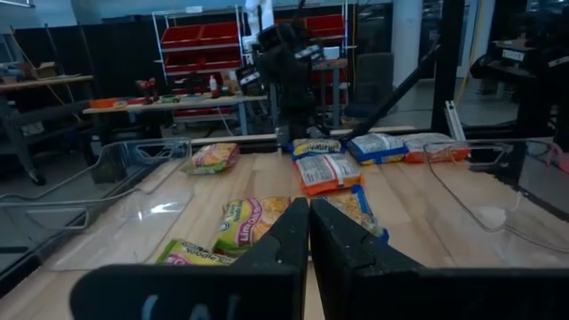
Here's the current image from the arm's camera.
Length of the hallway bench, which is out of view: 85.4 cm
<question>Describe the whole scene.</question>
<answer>Several colourful packets lie on a light wooden table, with a clear container on each side and dark gripper parts in the foreground. Behind the table is a robot arm in a workshop-like room. There are workbenches and a rack of red bins in the background.</answer>
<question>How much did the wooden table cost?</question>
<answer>The photo can't show that.</answer>
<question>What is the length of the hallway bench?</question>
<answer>85.4 cm</answer>
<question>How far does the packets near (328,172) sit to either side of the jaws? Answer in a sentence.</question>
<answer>The side offset from the fingertips to the packets near (328,172) works out to 6.7 cm right.</answer>
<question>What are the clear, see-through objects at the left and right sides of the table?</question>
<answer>Clear plastic bins</answer>
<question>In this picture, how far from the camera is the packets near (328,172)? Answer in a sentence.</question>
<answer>The range from the camera to the packets near (328,172) is 53.7 cm.</answer>
